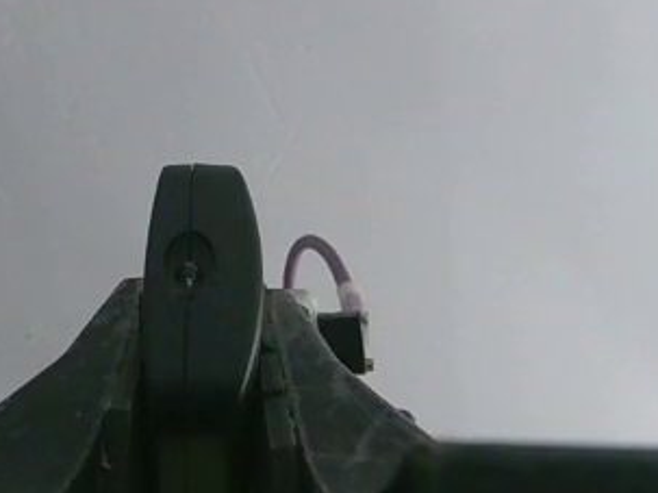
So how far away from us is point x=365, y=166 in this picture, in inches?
About 31.0 inches
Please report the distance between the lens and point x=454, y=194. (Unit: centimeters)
About 81.3 centimeters
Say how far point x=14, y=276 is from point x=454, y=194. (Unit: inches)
About 14.7 inches
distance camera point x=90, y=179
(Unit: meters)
About 0.736 meters
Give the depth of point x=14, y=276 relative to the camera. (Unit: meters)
About 0.741 meters
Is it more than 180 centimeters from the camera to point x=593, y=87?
No
